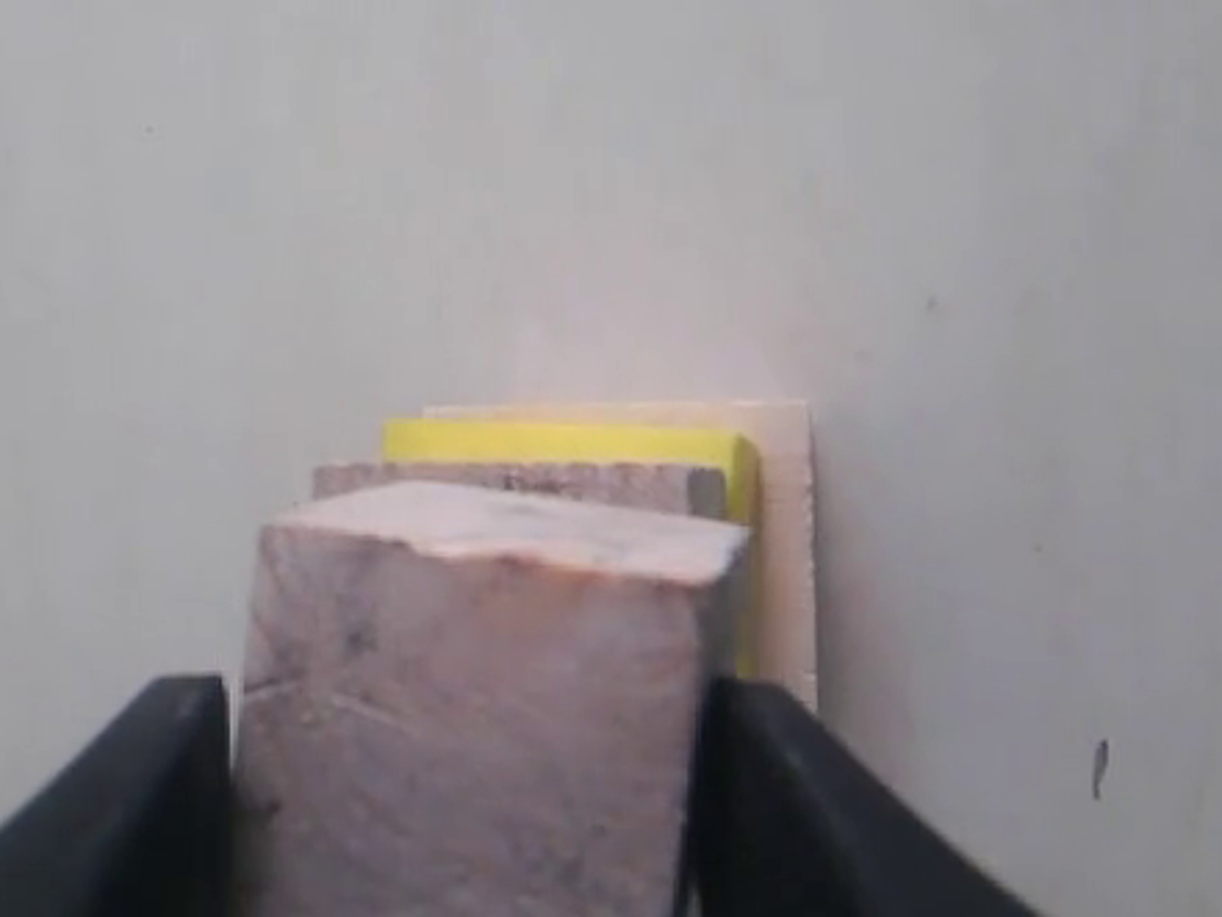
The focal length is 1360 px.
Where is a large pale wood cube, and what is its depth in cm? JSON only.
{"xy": [480, 666], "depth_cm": 10.9}
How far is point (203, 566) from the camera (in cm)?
37.5
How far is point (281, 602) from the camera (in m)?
0.113
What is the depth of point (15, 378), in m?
0.392
